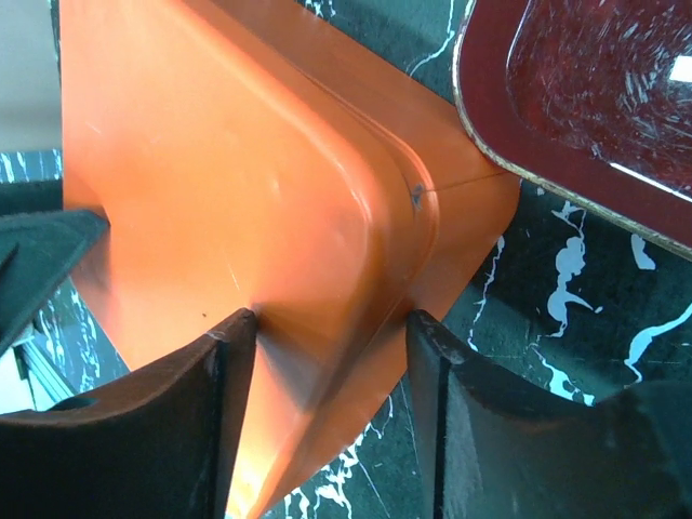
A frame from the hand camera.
Operator: Would the gripper still be short of the dark red tray located at column 635, row 100 after advancing 50 millimetres in the direction it points? (Y/N)
Robot: N
Operator: Is the dark red tray located at column 635, row 100 sitting left or right of the fingertips?
Robot: right
